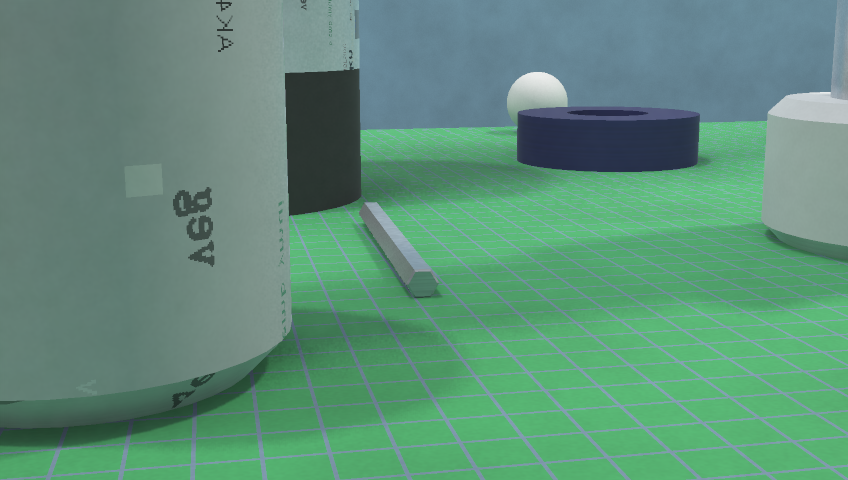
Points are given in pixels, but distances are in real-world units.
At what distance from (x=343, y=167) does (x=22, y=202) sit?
187 mm

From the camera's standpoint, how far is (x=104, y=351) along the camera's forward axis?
0.132 meters

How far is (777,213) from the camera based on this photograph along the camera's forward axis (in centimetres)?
25.1

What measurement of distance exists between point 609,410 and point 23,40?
89mm

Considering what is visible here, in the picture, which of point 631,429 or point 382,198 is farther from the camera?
point 382,198

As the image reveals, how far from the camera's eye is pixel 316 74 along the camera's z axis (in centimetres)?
29.5

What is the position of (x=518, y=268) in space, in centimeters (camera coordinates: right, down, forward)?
(2.1, 0.6, 23.0)

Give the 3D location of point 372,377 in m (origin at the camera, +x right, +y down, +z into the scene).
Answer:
(-0.008, 0.021, 0.158)

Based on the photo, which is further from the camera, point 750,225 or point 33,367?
point 750,225

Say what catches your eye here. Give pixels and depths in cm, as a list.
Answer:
- ball (535, 93): 51.4 cm

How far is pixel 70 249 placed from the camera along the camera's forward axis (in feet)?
0.421

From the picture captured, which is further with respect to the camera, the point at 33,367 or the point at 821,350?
the point at 821,350

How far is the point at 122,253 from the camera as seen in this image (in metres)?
0.131

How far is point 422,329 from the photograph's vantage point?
0.183 meters

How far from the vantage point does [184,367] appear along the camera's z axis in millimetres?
138

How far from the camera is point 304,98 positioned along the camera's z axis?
11.56 inches

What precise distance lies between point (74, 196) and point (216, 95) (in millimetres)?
22

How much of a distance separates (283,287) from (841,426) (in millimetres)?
80
